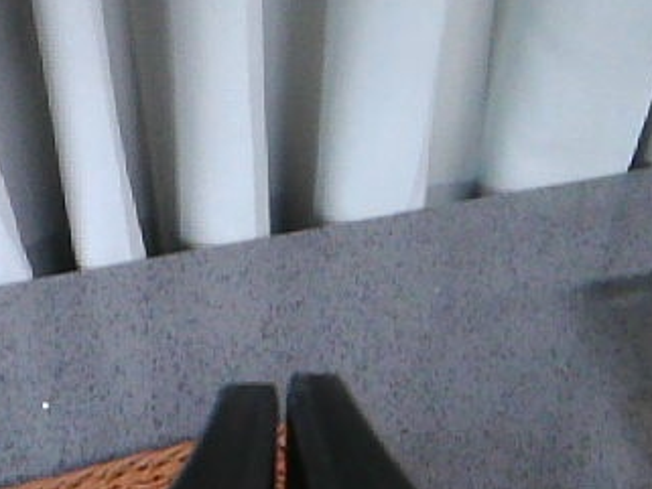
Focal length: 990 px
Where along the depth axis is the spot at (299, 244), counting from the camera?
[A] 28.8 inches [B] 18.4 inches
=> A
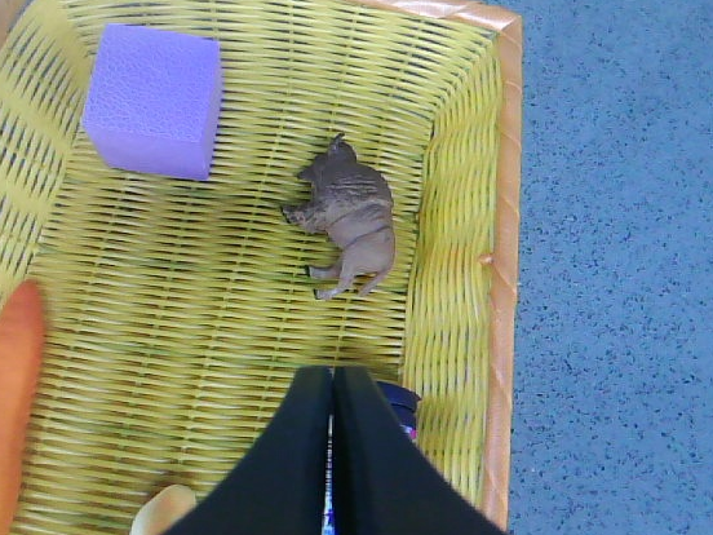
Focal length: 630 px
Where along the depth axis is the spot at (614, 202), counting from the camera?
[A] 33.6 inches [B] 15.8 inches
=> B
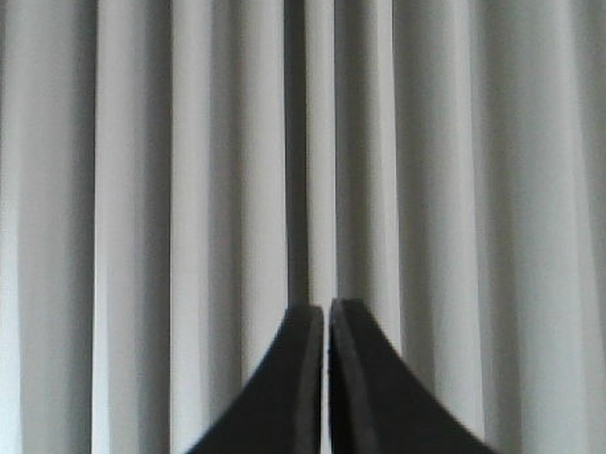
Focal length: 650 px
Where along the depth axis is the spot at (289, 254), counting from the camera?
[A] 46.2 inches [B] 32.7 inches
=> B
